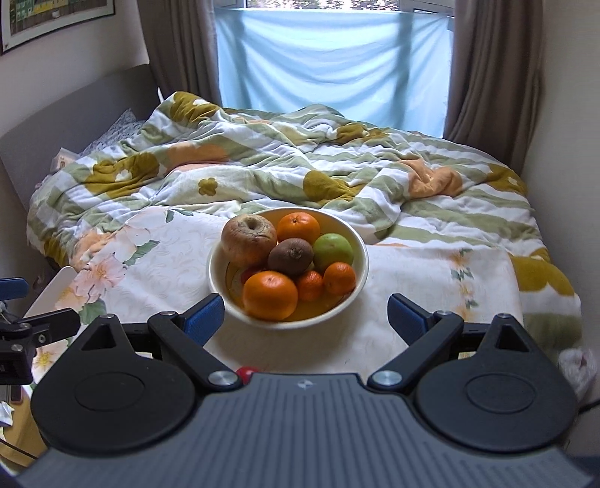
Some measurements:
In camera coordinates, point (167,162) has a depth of 36.6 inches.
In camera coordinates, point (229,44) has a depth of 51.9 inches.
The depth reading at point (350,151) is 39.6 inches.
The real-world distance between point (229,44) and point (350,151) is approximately 40.9 inches.
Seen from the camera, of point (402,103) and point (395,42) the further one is point (402,103).
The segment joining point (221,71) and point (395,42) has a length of 39.1 inches.
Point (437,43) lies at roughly 40.5 inches from the camera.
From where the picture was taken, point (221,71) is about 55.6 inches away.
